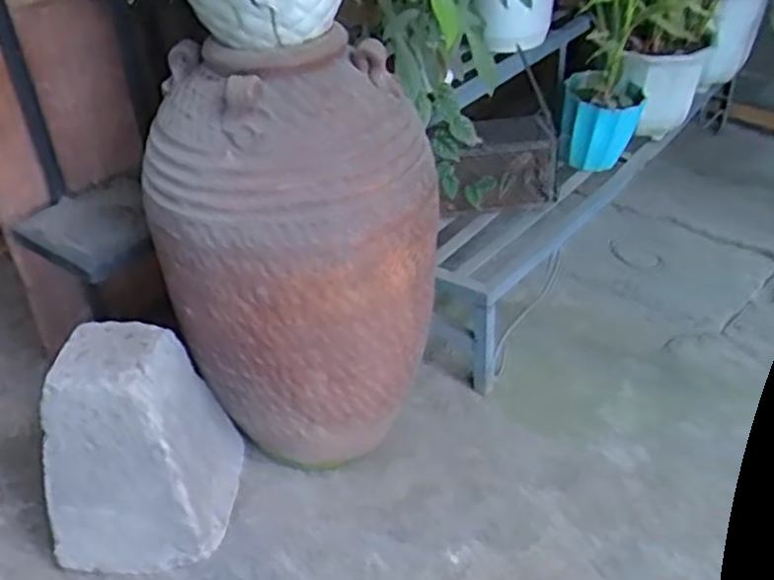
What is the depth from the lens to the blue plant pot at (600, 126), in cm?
146.4
